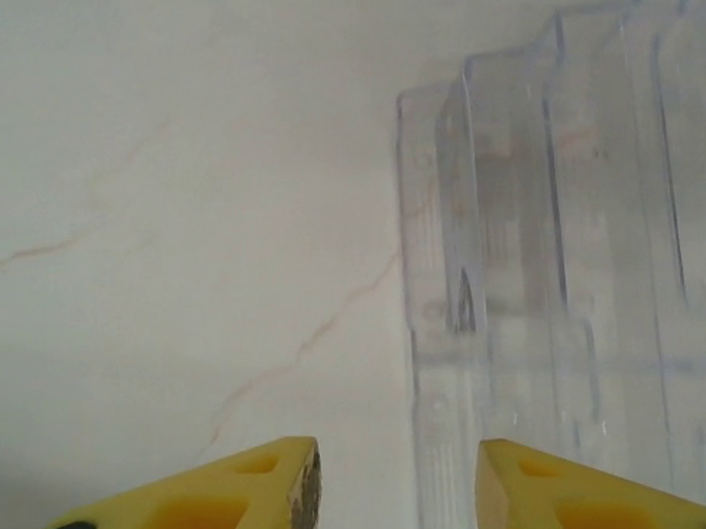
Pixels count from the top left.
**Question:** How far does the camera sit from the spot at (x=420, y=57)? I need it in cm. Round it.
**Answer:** Approximately 24 cm.

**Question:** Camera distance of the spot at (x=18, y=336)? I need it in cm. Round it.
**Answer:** Approximately 26 cm.

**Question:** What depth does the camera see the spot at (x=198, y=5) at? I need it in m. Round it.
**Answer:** Approximately 0.26 m.

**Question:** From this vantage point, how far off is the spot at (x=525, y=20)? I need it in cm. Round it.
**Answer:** Approximately 23 cm.

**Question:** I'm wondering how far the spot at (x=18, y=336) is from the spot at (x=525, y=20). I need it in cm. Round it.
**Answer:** Approximately 26 cm.

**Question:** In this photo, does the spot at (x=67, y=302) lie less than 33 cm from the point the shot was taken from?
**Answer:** Yes.

